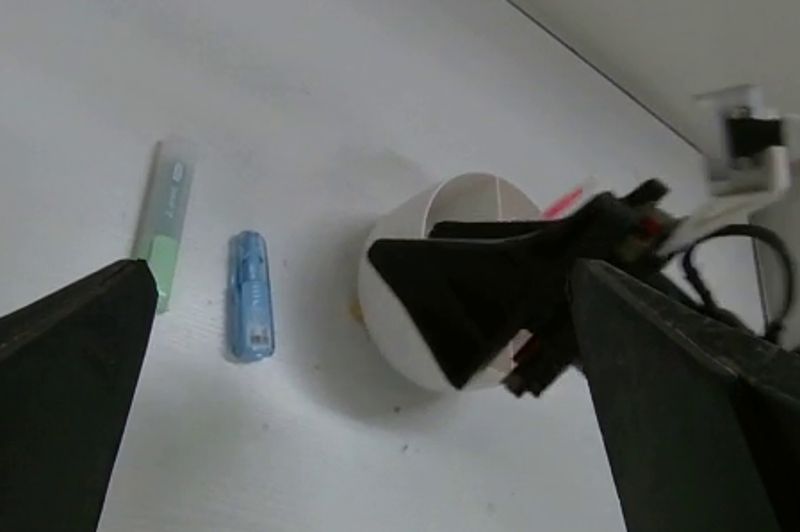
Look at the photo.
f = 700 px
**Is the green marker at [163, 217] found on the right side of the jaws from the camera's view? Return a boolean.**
False

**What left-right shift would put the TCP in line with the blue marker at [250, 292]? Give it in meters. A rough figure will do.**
left 0.08

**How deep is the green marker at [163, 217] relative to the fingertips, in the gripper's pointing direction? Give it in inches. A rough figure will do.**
7

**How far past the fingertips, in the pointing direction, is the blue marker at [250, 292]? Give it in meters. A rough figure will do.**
0.15

